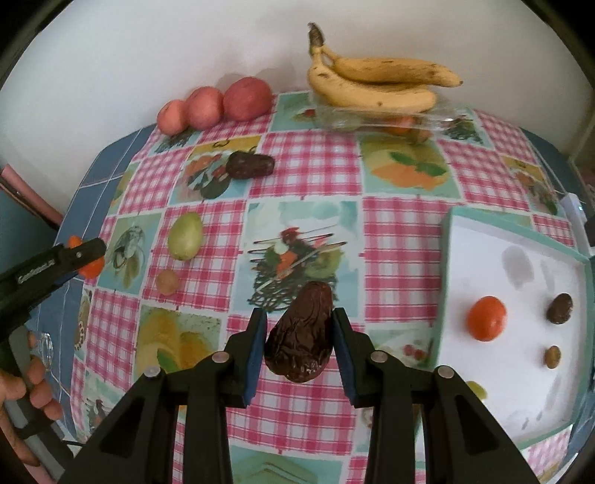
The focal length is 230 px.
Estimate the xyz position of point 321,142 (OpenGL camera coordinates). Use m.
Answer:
(0.032, 0.145, -0.266)

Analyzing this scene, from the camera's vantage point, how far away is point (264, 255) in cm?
22.1

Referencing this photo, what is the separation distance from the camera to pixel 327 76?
200mm

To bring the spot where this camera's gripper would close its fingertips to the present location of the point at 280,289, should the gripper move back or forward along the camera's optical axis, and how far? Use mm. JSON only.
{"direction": "forward", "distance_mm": 77}

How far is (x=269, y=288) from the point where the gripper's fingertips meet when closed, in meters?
0.083

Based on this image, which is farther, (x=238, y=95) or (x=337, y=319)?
(x=238, y=95)

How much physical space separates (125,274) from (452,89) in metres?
0.607

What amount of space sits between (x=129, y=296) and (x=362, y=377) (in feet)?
0.929

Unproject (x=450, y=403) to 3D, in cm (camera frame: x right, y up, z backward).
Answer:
(4.8, -4.6, -4.8)

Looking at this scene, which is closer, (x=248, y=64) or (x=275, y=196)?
(x=275, y=196)

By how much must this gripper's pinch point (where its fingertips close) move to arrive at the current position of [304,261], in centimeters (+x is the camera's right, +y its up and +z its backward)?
(0.6, 3.1, -8.3)

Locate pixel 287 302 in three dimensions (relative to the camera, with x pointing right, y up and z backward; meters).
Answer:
(-0.008, -0.041, -0.200)

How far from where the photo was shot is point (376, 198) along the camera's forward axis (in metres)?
0.219

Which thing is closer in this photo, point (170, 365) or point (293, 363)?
point (293, 363)

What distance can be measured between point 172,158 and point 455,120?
1.555 feet

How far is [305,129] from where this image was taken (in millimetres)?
287

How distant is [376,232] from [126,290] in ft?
0.998

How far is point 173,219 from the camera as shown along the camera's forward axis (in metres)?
0.261

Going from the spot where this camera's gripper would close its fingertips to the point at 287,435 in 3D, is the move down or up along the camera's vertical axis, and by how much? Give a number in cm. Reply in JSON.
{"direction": "down", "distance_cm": 11.9}

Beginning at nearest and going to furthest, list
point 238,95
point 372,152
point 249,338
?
1. point 249,338
2. point 372,152
3. point 238,95

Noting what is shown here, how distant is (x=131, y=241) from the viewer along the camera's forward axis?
10.34 inches

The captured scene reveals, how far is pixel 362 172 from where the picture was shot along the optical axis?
9.22 inches

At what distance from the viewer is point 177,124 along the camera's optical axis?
32.4 centimetres

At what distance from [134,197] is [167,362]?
264 mm

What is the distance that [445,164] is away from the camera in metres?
0.225

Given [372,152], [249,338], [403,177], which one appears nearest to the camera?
[249,338]

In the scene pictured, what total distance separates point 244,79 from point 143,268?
31.6cm
